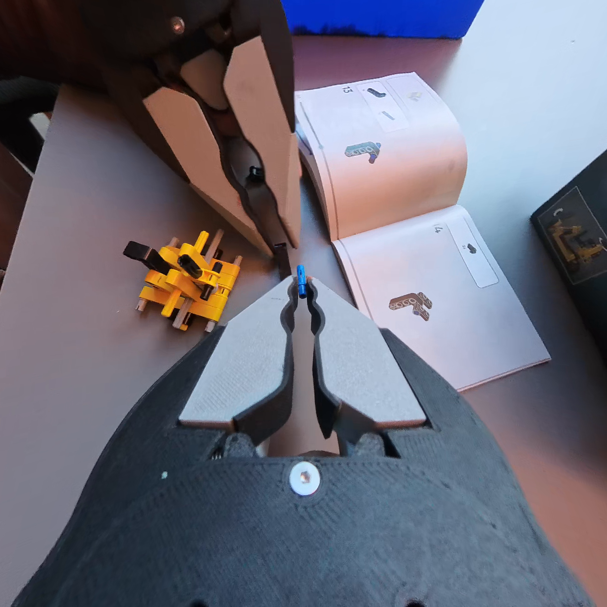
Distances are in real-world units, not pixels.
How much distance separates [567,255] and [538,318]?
0.148 feet

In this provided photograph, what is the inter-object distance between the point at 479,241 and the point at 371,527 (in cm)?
19.5

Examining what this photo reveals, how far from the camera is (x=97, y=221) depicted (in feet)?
0.635

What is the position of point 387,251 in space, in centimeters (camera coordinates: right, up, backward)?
(5.9, 3.6, -17.9)

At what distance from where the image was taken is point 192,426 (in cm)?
6.4

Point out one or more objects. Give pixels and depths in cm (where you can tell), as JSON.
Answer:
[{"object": "blue pin", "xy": [301, 281]}, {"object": "blue bin", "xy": [377, 16], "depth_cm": 23.8}, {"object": "beam", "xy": [282, 259], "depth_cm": 17.5}]

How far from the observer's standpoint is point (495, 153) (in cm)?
20.8

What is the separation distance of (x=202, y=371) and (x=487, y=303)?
0.178m

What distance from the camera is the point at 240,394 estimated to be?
7.1 centimetres

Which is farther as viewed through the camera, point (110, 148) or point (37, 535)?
point (110, 148)

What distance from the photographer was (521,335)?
16.2 cm

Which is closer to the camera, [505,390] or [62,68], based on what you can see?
[505,390]

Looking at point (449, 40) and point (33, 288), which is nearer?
point (33, 288)

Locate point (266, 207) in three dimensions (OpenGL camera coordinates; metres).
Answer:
(-0.028, 0.074, -0.196)

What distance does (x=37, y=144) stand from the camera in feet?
1.233

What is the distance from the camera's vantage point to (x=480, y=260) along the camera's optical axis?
176mm

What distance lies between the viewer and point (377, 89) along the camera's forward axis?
185 mm

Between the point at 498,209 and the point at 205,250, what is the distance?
220mm
